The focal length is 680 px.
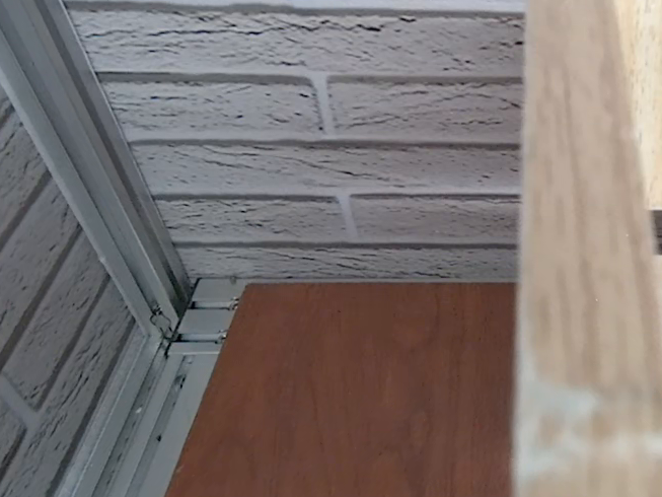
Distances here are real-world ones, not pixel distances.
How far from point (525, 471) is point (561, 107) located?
0.04 metres

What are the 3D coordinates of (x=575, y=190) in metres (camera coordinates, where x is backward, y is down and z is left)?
(-0.059, -0.005, -0.022)

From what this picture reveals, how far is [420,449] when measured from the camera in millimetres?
442

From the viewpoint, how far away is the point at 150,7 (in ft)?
1.48

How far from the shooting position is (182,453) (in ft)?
1.60

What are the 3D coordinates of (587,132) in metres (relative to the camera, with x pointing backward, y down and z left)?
(-0.063, -0.011, -0.025)

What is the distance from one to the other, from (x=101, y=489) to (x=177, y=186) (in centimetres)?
19.0

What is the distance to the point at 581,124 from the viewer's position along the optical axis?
0.06m

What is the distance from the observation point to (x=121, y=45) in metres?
0.48

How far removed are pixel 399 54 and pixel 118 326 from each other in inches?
11.37

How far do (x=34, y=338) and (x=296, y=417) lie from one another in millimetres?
162

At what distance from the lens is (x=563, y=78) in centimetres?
6.9

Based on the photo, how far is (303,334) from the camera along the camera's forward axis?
51.8 centimetres

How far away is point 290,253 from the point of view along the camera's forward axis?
57.5 centimetres

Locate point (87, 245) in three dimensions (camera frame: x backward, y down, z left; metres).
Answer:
(-0.548, -0.005, 0.150)

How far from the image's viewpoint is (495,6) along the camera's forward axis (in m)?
0.39
